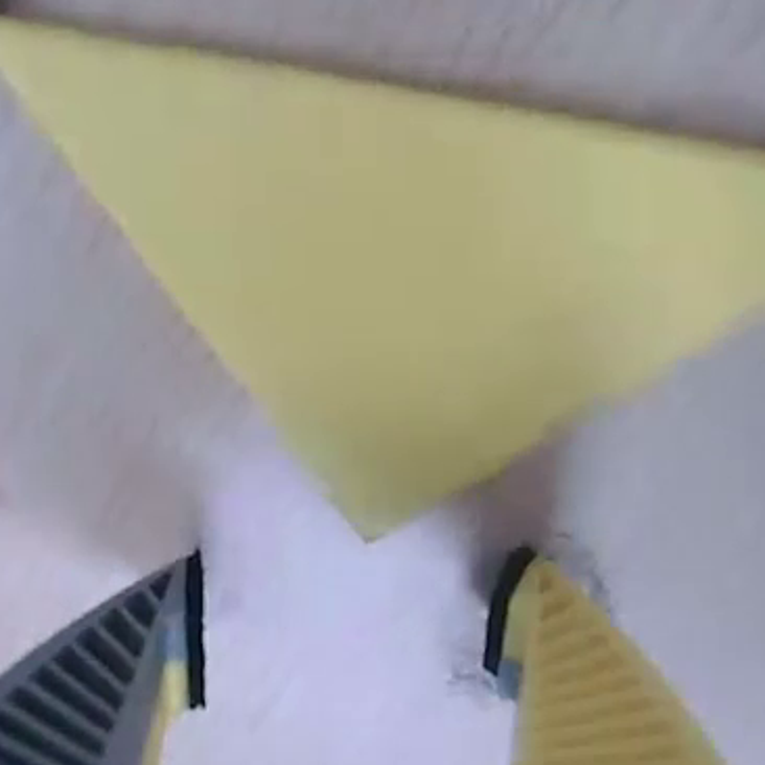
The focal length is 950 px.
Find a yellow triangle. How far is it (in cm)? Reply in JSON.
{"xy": [427, 272], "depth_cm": 10.4}
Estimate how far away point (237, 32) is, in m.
0.094
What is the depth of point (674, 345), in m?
0.107
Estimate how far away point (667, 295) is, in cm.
10.4
